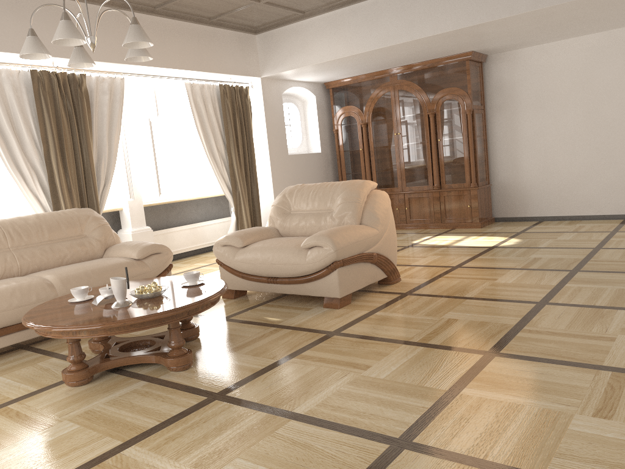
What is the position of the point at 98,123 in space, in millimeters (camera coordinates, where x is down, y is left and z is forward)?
(-1158, 2224, 5627)

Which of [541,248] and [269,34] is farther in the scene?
[269,34]

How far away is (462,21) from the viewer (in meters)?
5.57

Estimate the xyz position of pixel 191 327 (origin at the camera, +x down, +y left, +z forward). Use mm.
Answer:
(614, 795, 3568)

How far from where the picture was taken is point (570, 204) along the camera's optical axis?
7097 mm

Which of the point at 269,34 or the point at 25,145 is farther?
the point at 269,34

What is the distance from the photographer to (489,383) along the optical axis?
96.4 inches

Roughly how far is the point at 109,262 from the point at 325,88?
5.21 meters

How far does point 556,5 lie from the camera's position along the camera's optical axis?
5074 mm

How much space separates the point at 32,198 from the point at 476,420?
14.8ft

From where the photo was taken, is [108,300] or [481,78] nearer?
[108,300]

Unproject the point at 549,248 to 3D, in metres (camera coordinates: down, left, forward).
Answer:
(0.14, -2.35, 5.38)

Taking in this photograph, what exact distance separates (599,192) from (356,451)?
242 inches

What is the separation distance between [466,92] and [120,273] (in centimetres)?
504

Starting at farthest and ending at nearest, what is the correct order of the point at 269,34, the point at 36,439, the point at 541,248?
the point at 269,34, the point at 541,248, the point at 36,439

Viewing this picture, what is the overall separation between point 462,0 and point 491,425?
15.6 feet

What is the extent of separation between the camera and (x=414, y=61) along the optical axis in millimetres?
7274

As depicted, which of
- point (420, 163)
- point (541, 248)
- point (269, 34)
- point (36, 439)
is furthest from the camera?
point (420, 163)

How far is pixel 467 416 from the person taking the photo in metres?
2.17

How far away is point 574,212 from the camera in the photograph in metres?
7.09

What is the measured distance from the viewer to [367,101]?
8.02 m

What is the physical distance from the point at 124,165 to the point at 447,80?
4286 millimetres

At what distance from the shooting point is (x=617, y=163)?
22.0 ft
